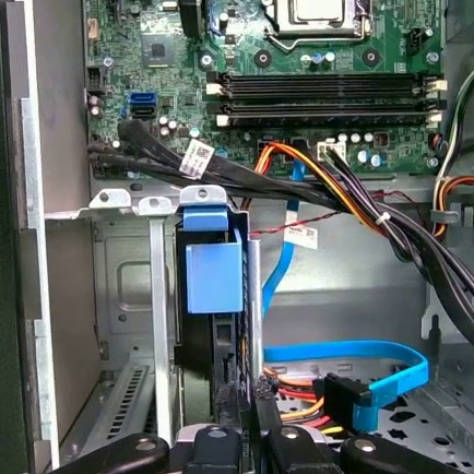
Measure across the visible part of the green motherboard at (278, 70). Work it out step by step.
Real size ≈ 23.9 cm
Edge pixels: (87, 70), (439, 70)
Size in the image = 439 - 87 = 352 px
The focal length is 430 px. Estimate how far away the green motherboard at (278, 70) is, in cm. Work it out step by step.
Distance from the camera = focal length × real size / size in the image = 430 × 23.9 / 352 = 29.2 cm
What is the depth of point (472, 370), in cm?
28.0
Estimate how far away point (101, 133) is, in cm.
29.2
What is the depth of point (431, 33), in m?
0.29
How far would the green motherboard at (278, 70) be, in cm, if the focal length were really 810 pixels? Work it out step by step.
Distance from the camera = focal length × real size / size in the image = 810 × 23.9 / 352 = 55.0 cm
